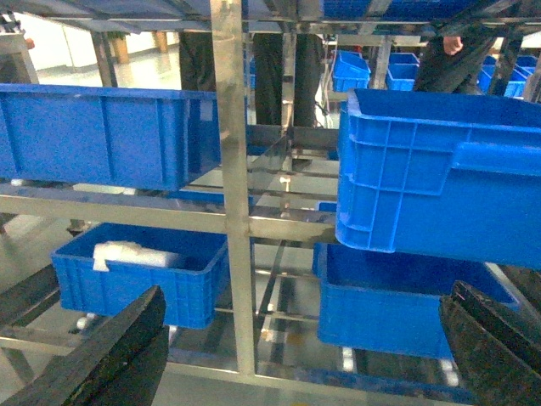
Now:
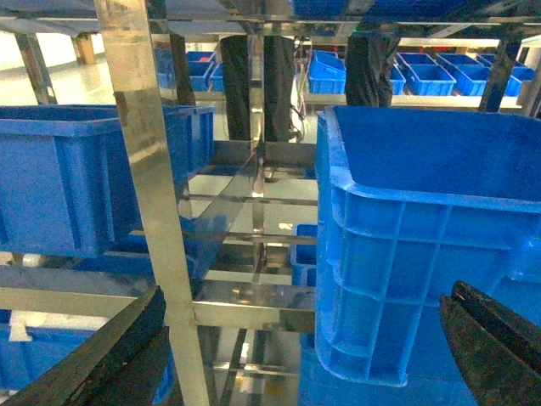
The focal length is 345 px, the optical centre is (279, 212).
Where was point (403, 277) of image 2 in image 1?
[391, 173]
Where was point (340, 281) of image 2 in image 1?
[353, 180]
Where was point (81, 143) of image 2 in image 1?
[173, 104]
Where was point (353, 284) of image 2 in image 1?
[361, 180]
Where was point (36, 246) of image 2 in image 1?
[132, 181]
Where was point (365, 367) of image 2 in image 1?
[368, 239]
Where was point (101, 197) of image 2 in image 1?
[181, 146]
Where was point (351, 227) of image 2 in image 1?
[360, 140]
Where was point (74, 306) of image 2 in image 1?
[163, 220]
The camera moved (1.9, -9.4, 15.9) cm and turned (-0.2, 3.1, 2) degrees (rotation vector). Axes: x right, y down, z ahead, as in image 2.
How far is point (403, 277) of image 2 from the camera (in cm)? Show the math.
Match in image 1: (391, 173)
Lens distortion: small
Without the rotation = (391, 173) rotated by (0.2, -3.1, -2) degrees = (369, 169)
Disparity in y = 169 − 277 = -108 px
Pixels from centre = 169 − 212 = -43 px
Depth = (focal length × move down − pixels from centre × move ahead) ÷ disparity = (345 × (-9.4) − (-43) × 15.9) ÷ (-108) = (-3243 − (-683.7)) ÷ (-108) = -2559.3 ÷ (-108) = 23.7 cm
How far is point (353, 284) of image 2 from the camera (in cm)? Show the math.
Match in image 1: (361, 180)
Lens distortion: small
Without the rotation = (361, 180) rotated by (0.2, -3.1, -2) degrees = (340, 177)
Disparity in y = 177 − 284 = -107 px
Pixels from centre = 177 − 212 = -35 px
Depth = (focal length × move down − pixels from centre × move ahead) ÷ disparity = (345 × (-9.4) − (-35) × 15.9) ÷ (-107) = (-3243 − (-556.5)) ÷ (-107) = -2686.5 ÷ (-107) = 25.1 cm
